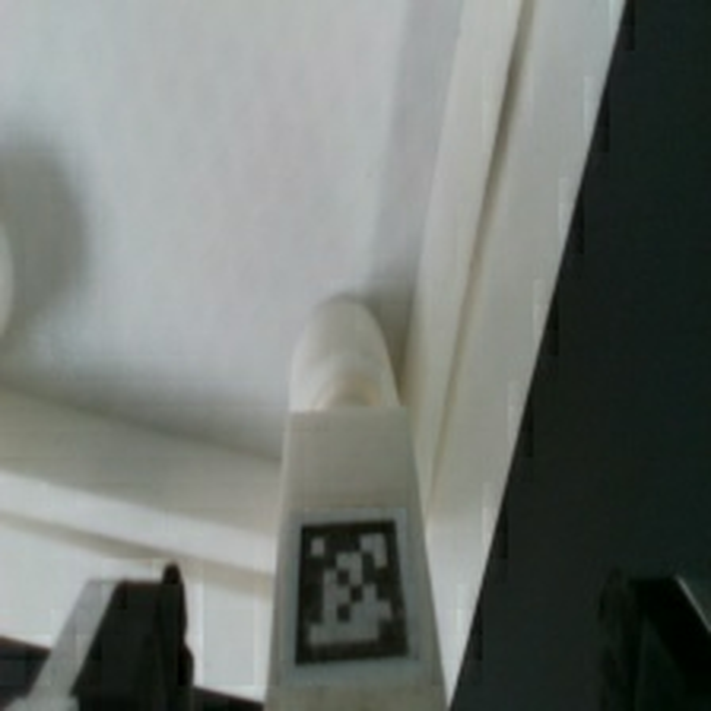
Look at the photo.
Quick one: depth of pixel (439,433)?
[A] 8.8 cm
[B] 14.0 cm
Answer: [B]
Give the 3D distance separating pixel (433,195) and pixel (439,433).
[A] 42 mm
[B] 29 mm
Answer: [A]
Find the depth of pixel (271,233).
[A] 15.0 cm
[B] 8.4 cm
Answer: [A]
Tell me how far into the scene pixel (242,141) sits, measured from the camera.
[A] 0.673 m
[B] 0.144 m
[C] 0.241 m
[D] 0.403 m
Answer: [B]
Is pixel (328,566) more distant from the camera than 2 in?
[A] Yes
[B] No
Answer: [A]
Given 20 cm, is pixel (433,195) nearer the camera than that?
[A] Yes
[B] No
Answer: [A]
